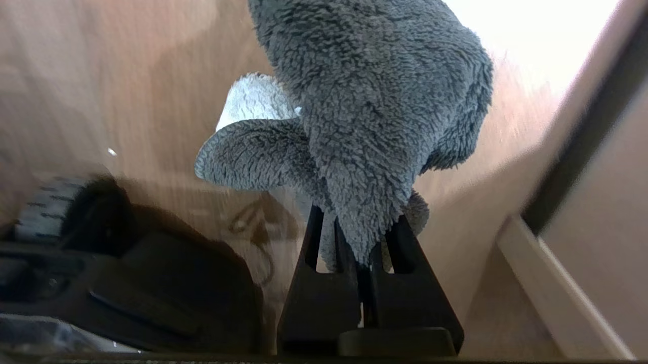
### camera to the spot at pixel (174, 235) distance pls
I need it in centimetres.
around 54.0 cm

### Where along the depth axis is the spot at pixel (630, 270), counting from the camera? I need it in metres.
around 0.330 m

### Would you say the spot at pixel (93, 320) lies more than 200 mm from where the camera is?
yes

